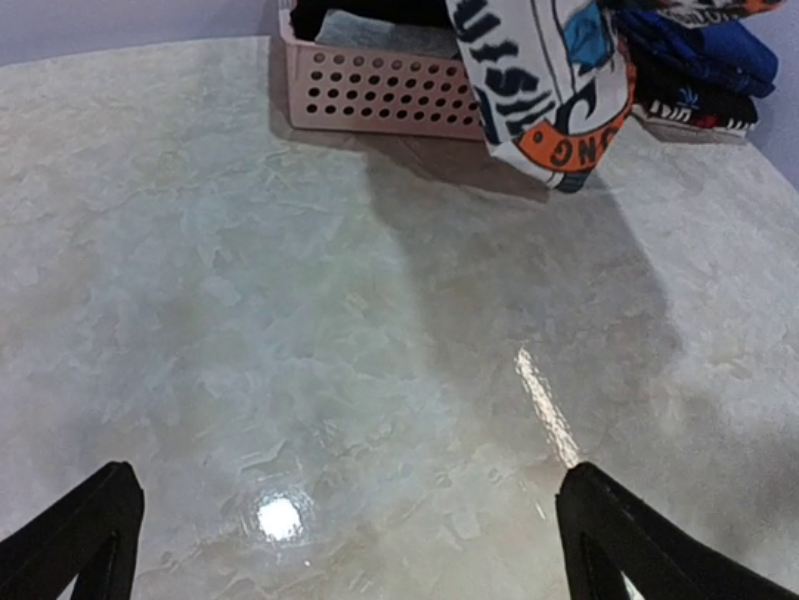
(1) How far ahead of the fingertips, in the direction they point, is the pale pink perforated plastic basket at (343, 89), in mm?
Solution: 329
